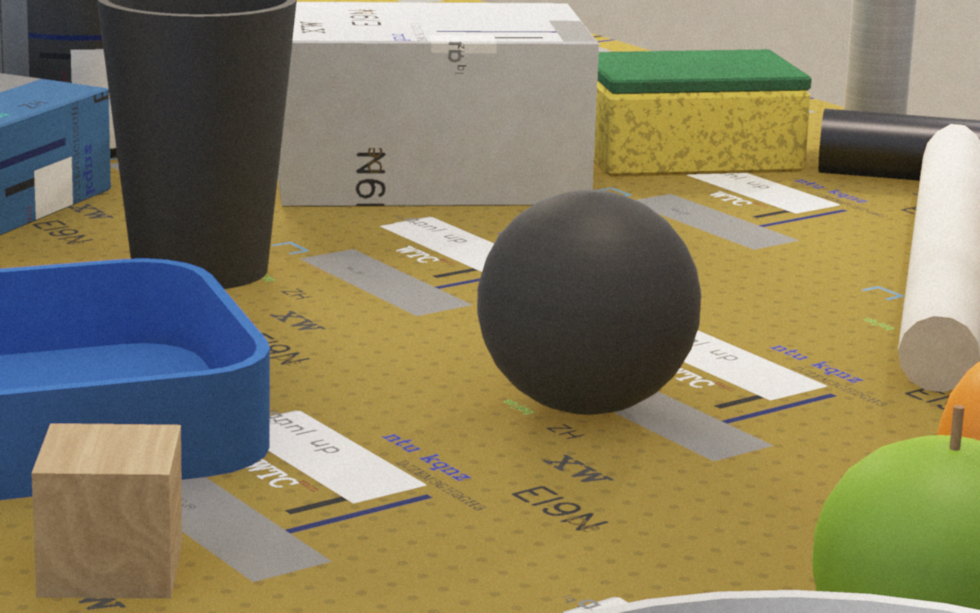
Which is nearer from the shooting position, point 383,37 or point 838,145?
point 383,37

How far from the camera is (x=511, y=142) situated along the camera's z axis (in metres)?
0.90

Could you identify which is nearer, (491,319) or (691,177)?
(491,319)

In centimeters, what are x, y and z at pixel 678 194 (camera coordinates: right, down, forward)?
(7.6, -4.5, 93.5)

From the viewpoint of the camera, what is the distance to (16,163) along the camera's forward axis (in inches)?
33.63

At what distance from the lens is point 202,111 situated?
77.2 cm

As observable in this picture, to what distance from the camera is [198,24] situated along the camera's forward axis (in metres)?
0.76

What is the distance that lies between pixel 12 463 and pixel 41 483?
0.217 feet

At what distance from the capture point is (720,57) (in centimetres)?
99.2

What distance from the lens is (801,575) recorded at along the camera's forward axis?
59.2 centimetres

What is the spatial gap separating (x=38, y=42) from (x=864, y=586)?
527 millimetres

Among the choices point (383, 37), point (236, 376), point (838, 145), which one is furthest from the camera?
point (838, 145)

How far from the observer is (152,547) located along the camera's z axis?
22.18 inches

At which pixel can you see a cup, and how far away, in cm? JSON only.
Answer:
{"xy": [199, 126], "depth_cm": 77.4}

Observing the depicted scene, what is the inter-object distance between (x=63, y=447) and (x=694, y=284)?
20.0cm

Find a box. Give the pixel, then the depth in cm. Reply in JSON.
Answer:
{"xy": [437, 105], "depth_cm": 89.4}

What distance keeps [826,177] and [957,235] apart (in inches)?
6.77

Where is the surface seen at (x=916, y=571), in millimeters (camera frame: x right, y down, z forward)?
(93, 58, 508)

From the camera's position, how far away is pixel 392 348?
748mm
